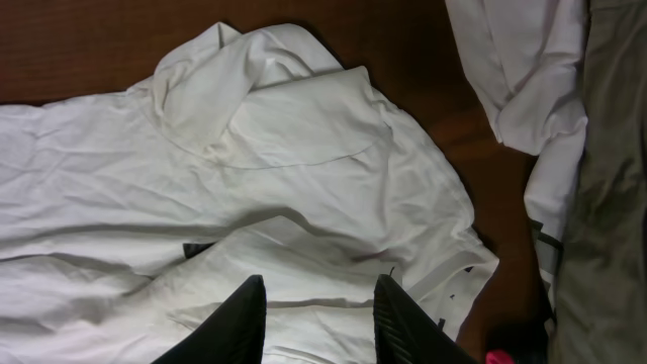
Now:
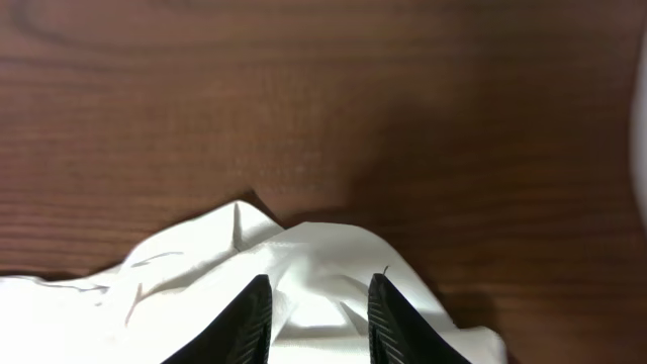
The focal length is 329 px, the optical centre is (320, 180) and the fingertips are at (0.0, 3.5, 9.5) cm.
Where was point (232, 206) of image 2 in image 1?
[216, 26]
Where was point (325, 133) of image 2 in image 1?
out of view
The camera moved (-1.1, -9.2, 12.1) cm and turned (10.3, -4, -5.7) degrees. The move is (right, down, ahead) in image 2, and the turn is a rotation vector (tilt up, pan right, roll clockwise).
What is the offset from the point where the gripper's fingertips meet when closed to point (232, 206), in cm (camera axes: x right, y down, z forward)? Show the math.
Match in image 1: (216, 26)
Lens distortion: small
Corrected for the turn = (216, 26) rotated by (-10.3, 4, 5.7) degrees = (258, 88)
Disparity in y = 88 - 206 = -118 px
Pixels from centre = 88 - 180 = -92 px
Depth = (focal length * move down - pixels from centre * move ahead) / disparity = (329 * (-9.2) - (-92) * 12.1) / (-118) = (-3026.8 - (-1113.2)) / (-118) = -1913.6 / (-118) = 16.2 cm
Right of the camera = (x - centre x) * depth / focal length = (232 - 320) * 16.2 / 329 = -4.3 cm
Down from the camera = (y - centre y) * depth / focal length = (206 - 180) * 16.2 / 329 = 1.3 cm
Offset = (right, down, depth) - fingertips = (-4.3, 1.3, 16.2) - (0.0, 3.5, 9.5) = (-4.3, -2.2, 6.7) cm
Would closing now pinch that exact spot? no
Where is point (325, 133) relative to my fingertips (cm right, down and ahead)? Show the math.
Match in image 1: out of view, so can't triangulate
Estimated depth ~ 16.1 cm
Right of the camera = (x - centre x) * depth / focal length = (325 - 320) * 16.1 / 329 = 0.2 cm
Down from the camera = (y - centre y) * depth / focal length = (133 - 180) * 16.1 / 329 = -2.3 cm
Offset = (right, down, depth) - fingertips = (0.2, -2.3, 16.1) - (0.0, 3.5, 9.5) = (0.2, -5.8, 6.6) cm
Would closing now pinch that exact spot? no
